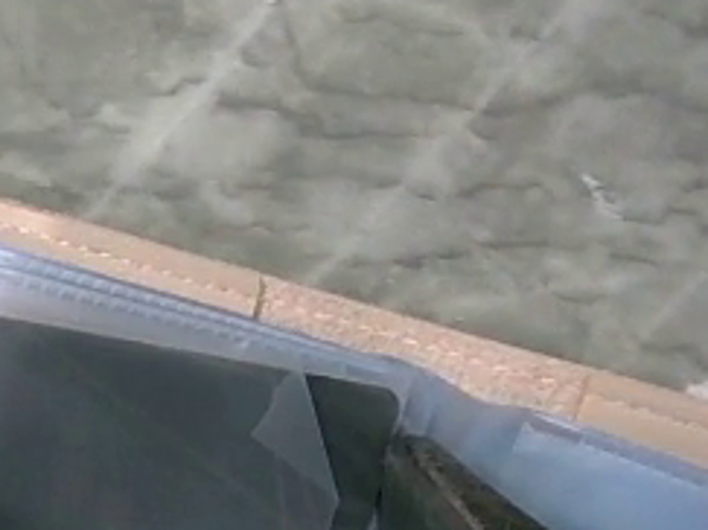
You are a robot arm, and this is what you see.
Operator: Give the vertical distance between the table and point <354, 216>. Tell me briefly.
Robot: Its height is 0.0 inches.
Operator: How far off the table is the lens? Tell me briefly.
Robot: It's 5.9 inches up.
